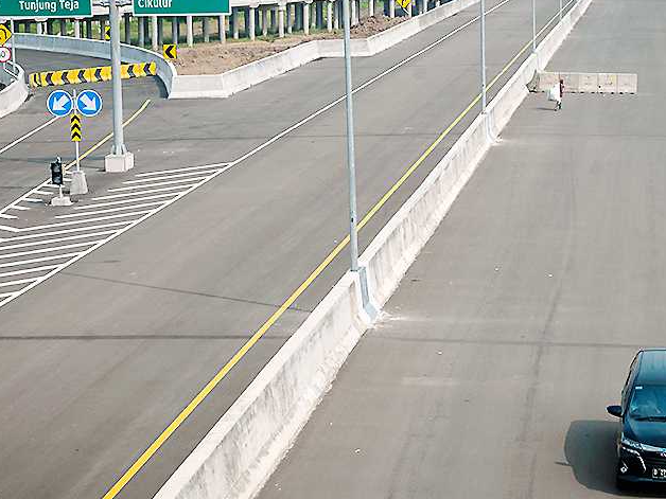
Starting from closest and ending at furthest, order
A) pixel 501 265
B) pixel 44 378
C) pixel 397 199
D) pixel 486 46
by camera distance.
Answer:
pixel 44 378 → pixel 501 265 → pixel 397 199 → pixel 486 46

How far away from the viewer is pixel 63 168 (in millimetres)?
40198

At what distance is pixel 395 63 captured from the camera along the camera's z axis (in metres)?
69.7

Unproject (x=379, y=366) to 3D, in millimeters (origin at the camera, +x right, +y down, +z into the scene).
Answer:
(782, 1979, 23371)

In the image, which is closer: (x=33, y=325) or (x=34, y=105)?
(x=33, y=325)

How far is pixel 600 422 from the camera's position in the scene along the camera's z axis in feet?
66.9

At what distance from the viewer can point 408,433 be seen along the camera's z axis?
783 inches

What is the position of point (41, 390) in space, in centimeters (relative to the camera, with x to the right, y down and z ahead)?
(-463, 225, 2217)

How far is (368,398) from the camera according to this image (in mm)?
21550

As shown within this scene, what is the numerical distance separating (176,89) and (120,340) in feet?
116

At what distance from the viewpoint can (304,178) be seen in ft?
133

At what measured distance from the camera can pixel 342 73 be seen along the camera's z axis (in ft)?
219

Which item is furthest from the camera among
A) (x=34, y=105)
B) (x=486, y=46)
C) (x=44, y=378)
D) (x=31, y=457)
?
(x=486, y=46)

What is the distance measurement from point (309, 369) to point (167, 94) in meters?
40.4

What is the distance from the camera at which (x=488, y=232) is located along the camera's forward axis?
3331cm

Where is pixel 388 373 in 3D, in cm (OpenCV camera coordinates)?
(93, 207, 2293)

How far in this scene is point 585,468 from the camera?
18.5 meters

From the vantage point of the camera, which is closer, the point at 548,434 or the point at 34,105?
the point at 548,434

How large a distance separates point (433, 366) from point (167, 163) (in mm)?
22902

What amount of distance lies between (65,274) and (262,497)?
46.6 ft

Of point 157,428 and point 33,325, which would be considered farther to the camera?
point 33,325

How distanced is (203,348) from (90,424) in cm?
416

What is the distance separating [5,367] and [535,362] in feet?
29.5
